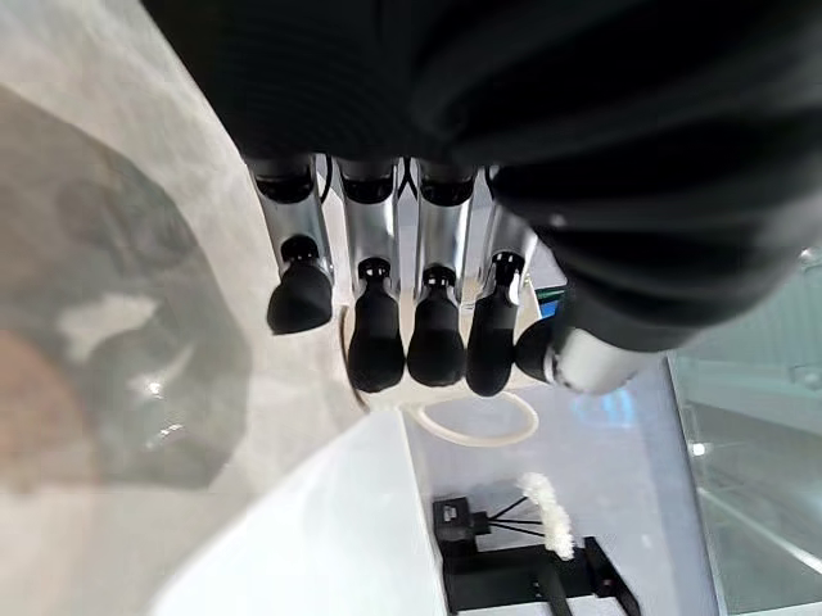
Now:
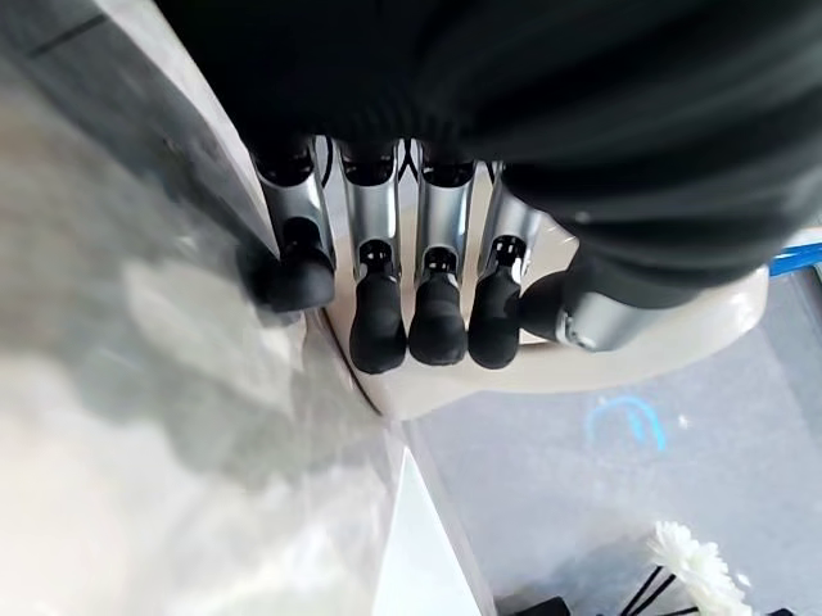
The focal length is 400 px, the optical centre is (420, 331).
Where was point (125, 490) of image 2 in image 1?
[322, 344]
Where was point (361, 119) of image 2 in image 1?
on the gripper
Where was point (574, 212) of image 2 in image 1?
on the gripper
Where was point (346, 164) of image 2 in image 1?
on the gripper
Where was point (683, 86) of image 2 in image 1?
on the gripper
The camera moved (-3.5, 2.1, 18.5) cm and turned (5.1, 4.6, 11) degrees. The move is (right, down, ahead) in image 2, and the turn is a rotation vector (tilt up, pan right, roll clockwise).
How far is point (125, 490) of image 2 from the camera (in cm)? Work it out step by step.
In image 1: (322, 344)
Lens distortion: small
Without the rotation = (322, 344) rotated by (-5.1, -4.6, -11) degrees = (294, 403)
Shift in x = 294 - 125 = 169 px
Pixels from centre = 294 - 420 = -126 px
Depth = (focal length * move right - pixels from centre * move ahead) / shift = (400 * (-3.5) - (-126) * 18.5) / 169 = (-1400 - (-2331)) / 169 = 931 / 169 = 5.5 cm
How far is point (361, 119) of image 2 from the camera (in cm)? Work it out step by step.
In image 1: it moves with the camera, so can't triangulate
Depth ≈ 7.2 cm
